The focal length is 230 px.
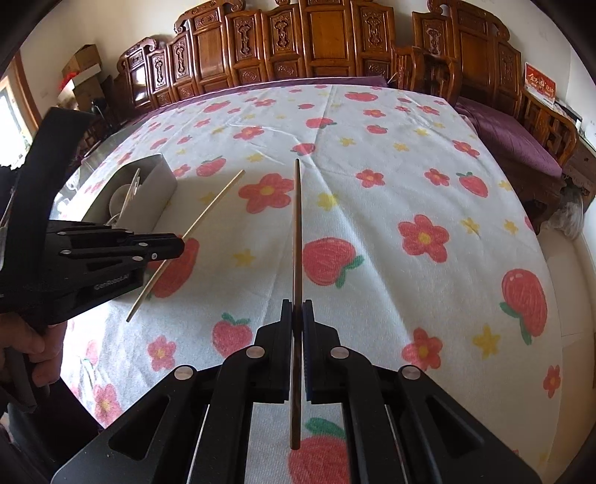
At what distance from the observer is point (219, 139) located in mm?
373

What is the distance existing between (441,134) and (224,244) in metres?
0.398

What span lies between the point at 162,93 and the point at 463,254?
1.860 meters

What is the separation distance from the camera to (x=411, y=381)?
61 mm

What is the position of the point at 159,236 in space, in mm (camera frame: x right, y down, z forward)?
(-117, -12, 171)

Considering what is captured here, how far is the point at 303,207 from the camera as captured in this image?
9.40 inches

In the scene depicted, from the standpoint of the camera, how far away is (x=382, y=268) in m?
0.187

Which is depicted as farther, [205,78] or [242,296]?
[205,78]

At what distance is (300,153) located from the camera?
0.301 meters

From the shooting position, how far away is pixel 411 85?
0.509 metres

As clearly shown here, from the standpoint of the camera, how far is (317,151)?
29.9cm

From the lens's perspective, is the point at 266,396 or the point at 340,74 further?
the point at 340,74

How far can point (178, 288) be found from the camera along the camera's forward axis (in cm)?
20.1

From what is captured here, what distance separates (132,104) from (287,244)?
2.036m

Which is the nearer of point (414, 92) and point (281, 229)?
point (281, 229)

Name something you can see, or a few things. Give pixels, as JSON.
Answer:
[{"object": "dark brown wooden chopstick", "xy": [297, 231]}, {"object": "carved wooden furniture", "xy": [317, 41]}]

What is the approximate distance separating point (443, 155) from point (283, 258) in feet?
0.948

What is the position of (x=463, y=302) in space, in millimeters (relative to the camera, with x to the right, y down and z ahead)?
(143, 44, 156)
